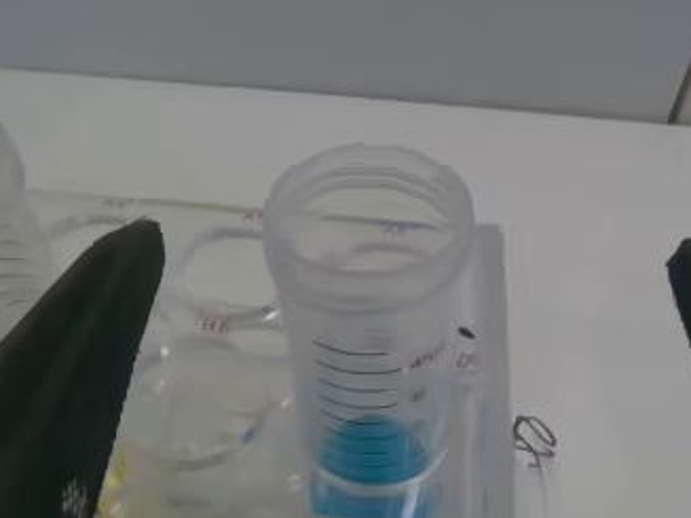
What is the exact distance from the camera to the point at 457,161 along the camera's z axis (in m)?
0.32

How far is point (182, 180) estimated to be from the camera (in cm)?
30.6

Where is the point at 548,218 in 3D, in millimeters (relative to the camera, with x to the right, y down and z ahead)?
(85, -17, 288)

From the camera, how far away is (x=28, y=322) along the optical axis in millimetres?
92

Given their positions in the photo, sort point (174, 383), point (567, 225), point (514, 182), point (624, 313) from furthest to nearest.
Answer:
point (514, 182) → point (567, 225) → point (624, 313) → point (174, 383)

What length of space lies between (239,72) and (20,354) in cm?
29.3

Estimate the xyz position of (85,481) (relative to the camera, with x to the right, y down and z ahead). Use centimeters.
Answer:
(-3.4, 2.9, 8.8)

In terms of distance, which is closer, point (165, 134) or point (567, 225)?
point (567, 225)

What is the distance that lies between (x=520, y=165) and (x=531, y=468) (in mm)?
156

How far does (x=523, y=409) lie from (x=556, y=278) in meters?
0.07

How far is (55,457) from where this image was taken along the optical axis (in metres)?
0.08

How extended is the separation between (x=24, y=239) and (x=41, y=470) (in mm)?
218

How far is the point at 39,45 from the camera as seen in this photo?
0.36m

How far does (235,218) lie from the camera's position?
0.940ft

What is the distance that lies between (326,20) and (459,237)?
0.443 ft

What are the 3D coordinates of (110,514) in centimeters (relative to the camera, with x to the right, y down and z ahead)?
(-6.4, 7.0, 18.7)

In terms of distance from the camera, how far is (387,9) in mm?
325

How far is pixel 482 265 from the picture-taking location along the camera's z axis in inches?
10.51

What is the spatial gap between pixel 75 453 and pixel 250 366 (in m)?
0.14

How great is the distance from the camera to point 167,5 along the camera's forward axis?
340mm

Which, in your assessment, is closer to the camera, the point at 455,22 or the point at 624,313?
the point at 624,313

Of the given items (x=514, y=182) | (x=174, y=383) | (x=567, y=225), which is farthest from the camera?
(x=514, y=182)

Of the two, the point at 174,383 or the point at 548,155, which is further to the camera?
the point at 548,155
